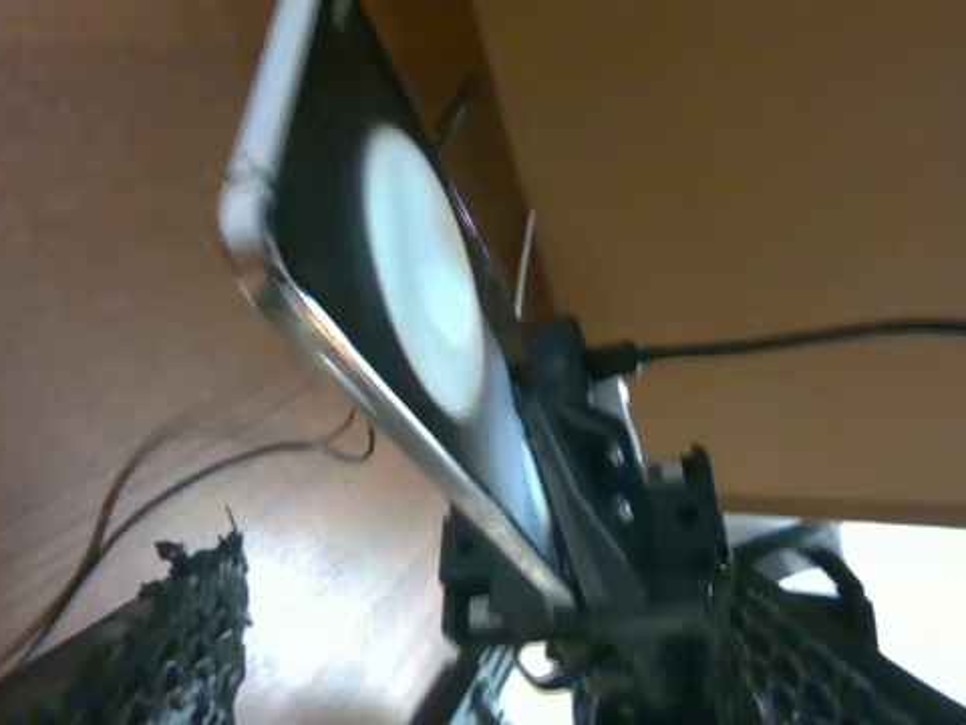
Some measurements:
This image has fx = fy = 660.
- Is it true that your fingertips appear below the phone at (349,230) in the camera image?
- yes
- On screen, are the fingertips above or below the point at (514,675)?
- above
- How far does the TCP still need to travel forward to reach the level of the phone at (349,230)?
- ~0.025m
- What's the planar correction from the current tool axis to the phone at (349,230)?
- 0.020m left, 0.047m up
